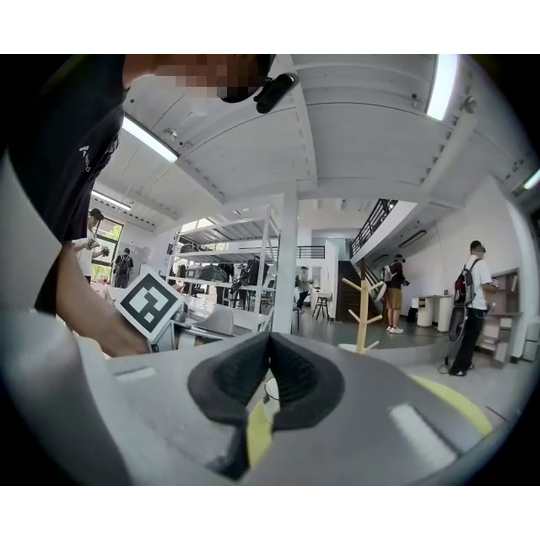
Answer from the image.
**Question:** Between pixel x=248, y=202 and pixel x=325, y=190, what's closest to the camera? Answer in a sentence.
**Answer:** Pixel x=325, y=190 is in front.

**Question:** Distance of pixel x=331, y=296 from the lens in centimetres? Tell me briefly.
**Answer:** 343 centimetres, roughly.

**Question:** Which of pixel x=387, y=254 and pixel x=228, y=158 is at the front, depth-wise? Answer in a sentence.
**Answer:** Pretty sure it's pixel x=228, y=158.

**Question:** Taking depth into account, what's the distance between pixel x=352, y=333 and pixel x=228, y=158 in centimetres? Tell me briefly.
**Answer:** About 384 centimetres apart.

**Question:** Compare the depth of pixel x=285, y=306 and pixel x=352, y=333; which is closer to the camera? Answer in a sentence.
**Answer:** I'd say pixel x=285, y=306.

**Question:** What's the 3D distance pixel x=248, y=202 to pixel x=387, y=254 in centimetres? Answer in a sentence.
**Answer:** It comes to 551 centimetres.

